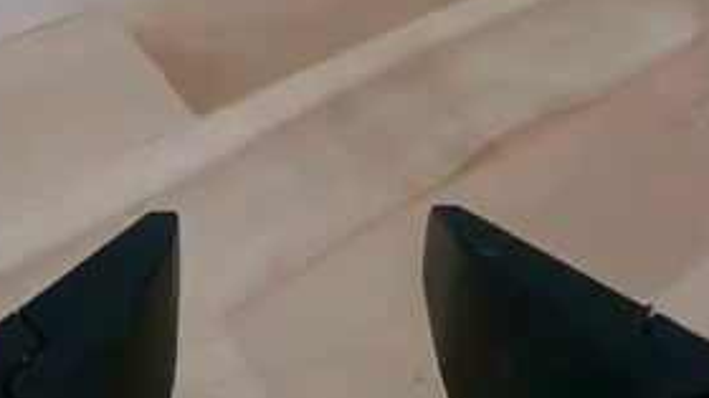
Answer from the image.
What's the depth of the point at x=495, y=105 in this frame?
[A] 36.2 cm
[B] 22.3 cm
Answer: [B] 22.3 cm
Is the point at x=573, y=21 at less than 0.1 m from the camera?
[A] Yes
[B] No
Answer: [B] No
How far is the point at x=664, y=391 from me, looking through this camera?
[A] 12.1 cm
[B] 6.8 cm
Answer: [B] 6.8 cm
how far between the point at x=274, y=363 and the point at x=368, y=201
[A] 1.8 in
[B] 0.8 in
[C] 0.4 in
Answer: [A] 1.8 in
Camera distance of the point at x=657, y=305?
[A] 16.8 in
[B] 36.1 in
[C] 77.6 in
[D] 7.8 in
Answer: [D] 7.8 in
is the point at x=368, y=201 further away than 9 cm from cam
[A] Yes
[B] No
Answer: [A] Yes
